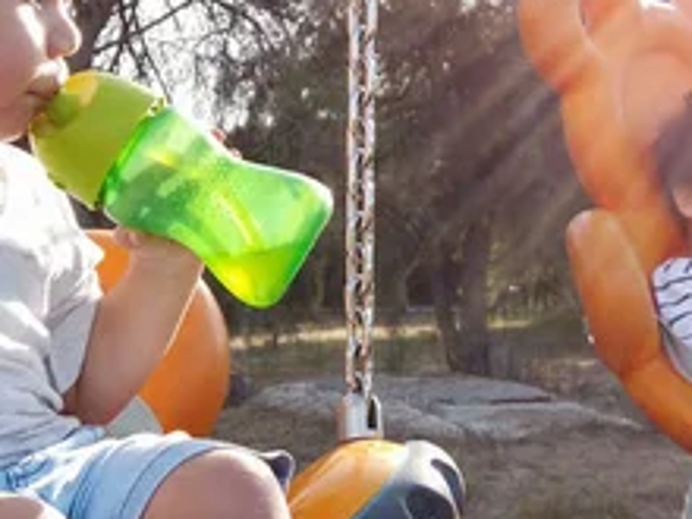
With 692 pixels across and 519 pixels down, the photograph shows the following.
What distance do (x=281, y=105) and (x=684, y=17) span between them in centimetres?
528

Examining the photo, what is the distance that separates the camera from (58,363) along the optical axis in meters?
1.55

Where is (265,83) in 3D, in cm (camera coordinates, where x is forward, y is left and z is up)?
(874, 42, 93)

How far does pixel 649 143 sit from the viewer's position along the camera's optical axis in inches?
129

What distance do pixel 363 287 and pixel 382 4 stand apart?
24.8 ft

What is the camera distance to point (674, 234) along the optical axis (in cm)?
324

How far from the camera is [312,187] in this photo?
152 cm

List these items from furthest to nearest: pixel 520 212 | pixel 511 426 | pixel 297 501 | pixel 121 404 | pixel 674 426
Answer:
pixel 520 212, pixel 511 426, pixel 674 426, pixel 121 404, pixel 297 501

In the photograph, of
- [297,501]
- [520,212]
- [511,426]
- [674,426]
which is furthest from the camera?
[520,212]

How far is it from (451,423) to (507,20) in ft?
8.70

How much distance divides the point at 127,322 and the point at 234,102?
23.8ft

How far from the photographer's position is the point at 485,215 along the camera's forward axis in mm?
9251

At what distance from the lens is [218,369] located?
2176mm

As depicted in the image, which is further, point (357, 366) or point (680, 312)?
point (680, 312)

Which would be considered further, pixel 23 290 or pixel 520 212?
pixel 520 212

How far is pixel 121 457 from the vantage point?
1312 millimetres

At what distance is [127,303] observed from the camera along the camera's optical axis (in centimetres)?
158

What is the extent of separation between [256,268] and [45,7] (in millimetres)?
312

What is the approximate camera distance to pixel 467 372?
950cm

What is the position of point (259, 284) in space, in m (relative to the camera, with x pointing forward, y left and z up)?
(1.51, 0.08, -0.02)

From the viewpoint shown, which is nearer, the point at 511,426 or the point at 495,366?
the point at 511,426

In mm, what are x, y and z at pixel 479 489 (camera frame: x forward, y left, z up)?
(6459, -520, -889)

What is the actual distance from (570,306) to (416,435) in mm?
3632
